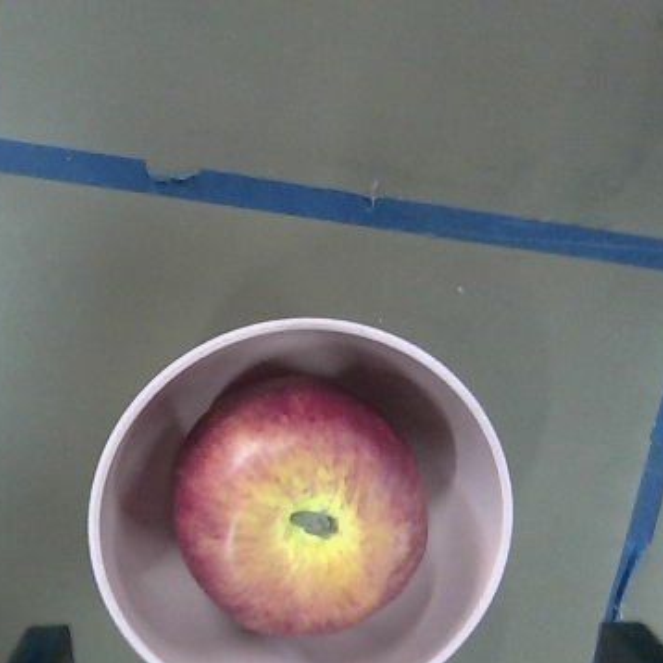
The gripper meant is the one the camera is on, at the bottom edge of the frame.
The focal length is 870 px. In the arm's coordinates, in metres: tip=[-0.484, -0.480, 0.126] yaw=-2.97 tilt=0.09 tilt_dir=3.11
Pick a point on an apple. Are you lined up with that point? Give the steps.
Apple: at (300, 500)
Going straight down, the gripper lands at: (294, 528)
Error right in the picture ≈ 0.001 m
Error up in the picture ≈ 0.008 m
Picture right, in the arm's axes = (cos(yaw), sin(yaw)) = (cos(-2.97), sin(-2.97)) = (-0.985, -0.171)
Picture up, in the arm's axes = (-sin(yaw), cos(yaw)) = (0.171, -0.985)
Move = error right × picture right + error up × picture up = 0.001 × (-0.985, -0.171) + 0.008 × (0.171, -0.985) = (0.000, -0.008) m
Goal = tip + move = (-0.484, -0.480) + (0.000, -0.008) = (-0.484, -0.488) m
Distance to move = √(0.000² + (-0.008)²) = 0.008 m
Lined up (within 0.02 m)? 0.008 < 0.02, so yes
